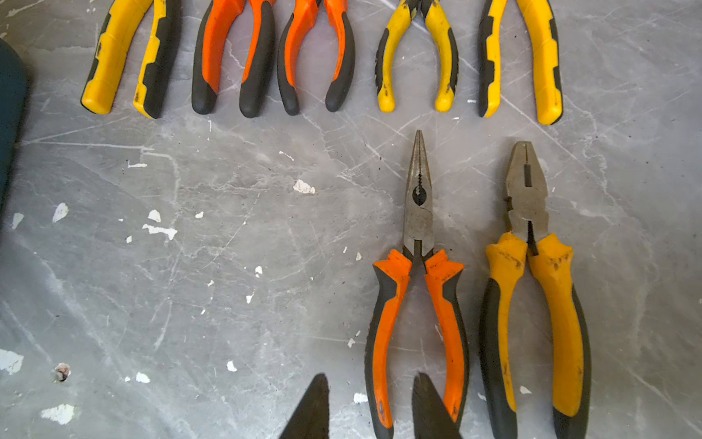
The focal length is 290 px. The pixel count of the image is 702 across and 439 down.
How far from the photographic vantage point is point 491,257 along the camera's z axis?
172mm

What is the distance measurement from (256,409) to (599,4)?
0.363 m

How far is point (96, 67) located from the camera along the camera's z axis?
0.216 m

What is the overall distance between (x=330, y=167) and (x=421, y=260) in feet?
0.279

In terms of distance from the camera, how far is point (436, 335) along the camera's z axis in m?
0.177

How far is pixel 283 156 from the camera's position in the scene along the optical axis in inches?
8.25

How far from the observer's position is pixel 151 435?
0.579ft

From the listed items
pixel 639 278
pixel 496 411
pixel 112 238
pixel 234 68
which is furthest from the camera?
pixel 234 68

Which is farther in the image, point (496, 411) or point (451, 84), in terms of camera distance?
point (451, 84)

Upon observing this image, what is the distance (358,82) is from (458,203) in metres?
0.111

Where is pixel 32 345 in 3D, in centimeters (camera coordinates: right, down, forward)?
(-19.9, 7.3, 19.3)

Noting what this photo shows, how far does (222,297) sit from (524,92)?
247 mm

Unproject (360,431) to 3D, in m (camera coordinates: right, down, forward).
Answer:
(0.006, 0.115, 0.169)

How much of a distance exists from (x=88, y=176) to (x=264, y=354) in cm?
17.2

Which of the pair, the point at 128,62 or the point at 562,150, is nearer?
the point at 562,150

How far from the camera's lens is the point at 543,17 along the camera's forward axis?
0.658ft

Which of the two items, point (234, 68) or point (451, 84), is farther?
point (234, 68)

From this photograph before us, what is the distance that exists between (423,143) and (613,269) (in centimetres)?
14.2

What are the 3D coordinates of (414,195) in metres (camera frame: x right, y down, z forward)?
(0.041, -0.014, 0.183)

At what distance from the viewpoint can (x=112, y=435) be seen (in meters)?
0.178

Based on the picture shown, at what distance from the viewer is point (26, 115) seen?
0.753ft

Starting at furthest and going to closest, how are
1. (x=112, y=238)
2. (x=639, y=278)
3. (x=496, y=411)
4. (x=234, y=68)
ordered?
(x=234, y=68) > (x=112, y=238) > (x=639, y=278) > (x=496, y=411)

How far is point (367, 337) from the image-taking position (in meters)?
0.168
